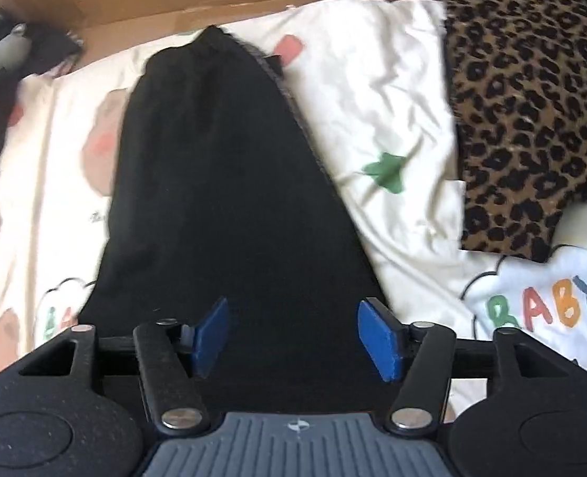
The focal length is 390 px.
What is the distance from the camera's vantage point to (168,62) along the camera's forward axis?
495 mm

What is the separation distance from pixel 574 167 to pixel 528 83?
0.296ft

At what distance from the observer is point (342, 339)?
0.353m

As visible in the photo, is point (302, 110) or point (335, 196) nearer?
point (335, 196)

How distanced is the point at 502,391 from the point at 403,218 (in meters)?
0.329

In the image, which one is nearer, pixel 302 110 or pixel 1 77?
pixel 302 110

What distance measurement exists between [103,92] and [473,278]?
621 mm

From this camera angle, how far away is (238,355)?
0.376 m

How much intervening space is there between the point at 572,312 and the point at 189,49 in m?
0.567

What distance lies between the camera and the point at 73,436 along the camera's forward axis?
48mm

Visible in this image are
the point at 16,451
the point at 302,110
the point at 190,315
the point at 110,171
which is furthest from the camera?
the point at 110,171

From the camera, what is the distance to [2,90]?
0.566m

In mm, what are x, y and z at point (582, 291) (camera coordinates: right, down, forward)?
(279, 57, 302)

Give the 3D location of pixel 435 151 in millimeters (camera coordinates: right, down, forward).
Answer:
(148, -90, 381)

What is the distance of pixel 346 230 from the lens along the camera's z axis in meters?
0.373

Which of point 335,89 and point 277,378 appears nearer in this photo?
point 277,378

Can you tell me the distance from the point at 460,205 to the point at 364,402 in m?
0.210

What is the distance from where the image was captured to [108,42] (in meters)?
0.672

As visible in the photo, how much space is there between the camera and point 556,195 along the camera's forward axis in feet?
0.963

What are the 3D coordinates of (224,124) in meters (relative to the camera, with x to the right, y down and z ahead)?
(-0.085, -0.139, 0.459)

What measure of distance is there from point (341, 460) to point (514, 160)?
34.6 centimetres

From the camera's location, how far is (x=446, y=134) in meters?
0.375

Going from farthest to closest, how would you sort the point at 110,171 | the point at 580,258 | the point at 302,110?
the point at 110,171 → the point at 302,110 → the point at 580,258
